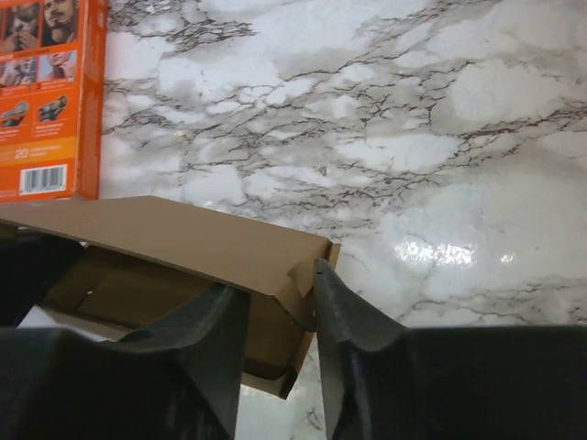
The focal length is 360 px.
(1) Relative to my gripper, is the orange printed razor box at x=51, y=38 on the left or the right?
Solution: Left
(2) How far apart sideways are the gripper tips and the partly brown cardboard box at x=158, y=251, and in what direction?
Solution: Left 1.8 inches
(3) how far forward must the claw go to be level with the orange printed razor box at x=51, y=38
Solution: 7.5 inches
(4) I want to know how far the partly brown cardboard box at x=158, y=251 is from the camera.
Solution: 5.3 inches
